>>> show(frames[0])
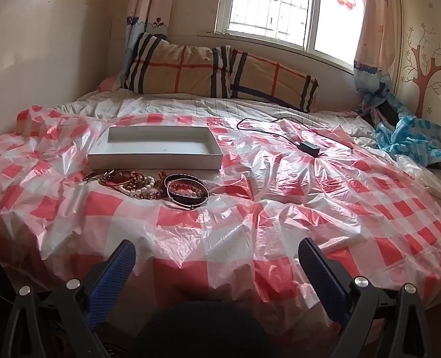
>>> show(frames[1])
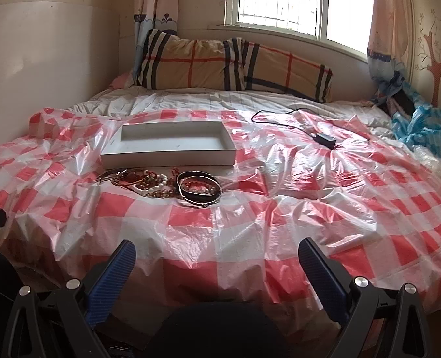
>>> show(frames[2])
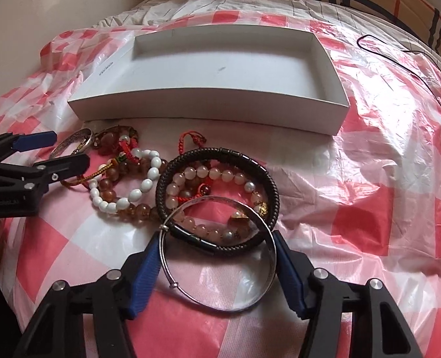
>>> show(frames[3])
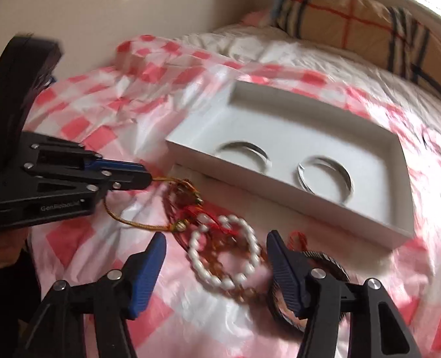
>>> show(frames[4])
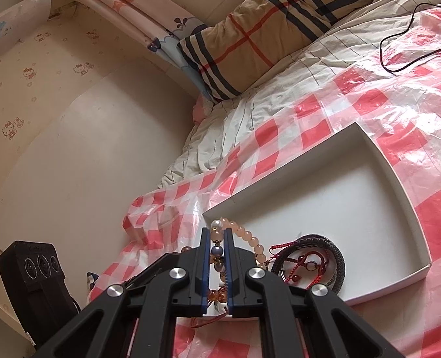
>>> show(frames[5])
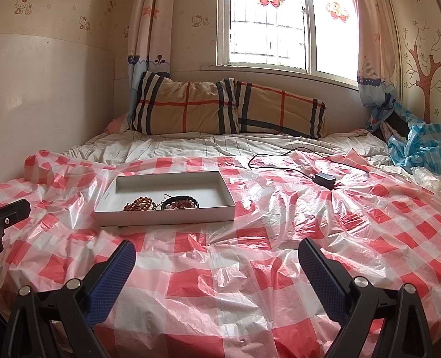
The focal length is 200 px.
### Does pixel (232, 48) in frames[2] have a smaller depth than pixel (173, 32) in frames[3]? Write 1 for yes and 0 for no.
1

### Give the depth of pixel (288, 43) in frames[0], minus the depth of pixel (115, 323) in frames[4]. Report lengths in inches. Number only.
45.4

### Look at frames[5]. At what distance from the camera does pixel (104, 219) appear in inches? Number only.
13.7

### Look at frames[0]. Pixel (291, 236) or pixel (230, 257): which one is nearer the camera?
pixel (230, 257)

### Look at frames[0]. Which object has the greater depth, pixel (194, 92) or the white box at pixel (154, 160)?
pixel (194, 92)

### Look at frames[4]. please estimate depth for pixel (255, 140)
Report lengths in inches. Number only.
18.0

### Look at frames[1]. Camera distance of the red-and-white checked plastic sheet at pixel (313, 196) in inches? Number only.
13.7

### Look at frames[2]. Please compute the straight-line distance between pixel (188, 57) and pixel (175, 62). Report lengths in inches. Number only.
0.8

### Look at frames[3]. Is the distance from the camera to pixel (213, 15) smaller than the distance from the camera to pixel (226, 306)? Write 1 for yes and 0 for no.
0

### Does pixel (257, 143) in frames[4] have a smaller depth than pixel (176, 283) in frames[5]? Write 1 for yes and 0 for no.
0

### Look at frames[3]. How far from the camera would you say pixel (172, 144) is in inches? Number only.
8.3

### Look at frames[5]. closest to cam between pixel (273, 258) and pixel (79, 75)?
pixel (273, 258)

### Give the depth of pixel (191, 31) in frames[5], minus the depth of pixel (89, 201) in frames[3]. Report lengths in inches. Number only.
38.7

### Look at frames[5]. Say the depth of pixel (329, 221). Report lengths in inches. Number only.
14.1

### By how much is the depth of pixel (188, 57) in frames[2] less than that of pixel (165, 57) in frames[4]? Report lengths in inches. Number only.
23.4

